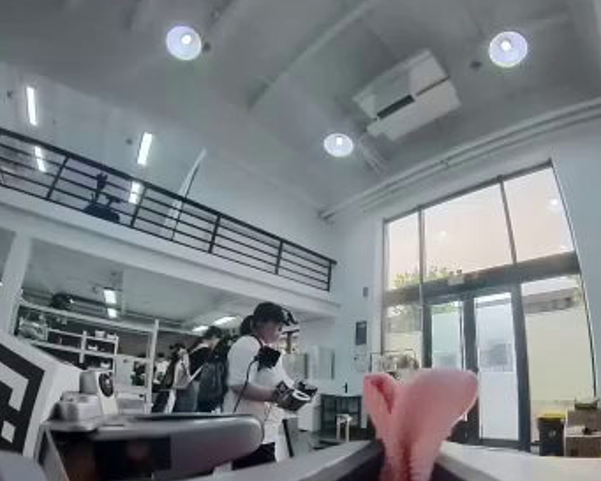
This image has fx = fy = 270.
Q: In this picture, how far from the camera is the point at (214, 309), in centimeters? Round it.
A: 600 cm
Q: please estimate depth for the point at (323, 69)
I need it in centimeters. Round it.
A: 461 cm
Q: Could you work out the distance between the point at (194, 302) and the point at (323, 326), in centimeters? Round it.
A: 270 cm
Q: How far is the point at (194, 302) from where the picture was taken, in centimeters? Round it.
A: 555 cm
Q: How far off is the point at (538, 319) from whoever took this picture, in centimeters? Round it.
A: 249 cm
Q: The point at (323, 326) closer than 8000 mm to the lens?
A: yes
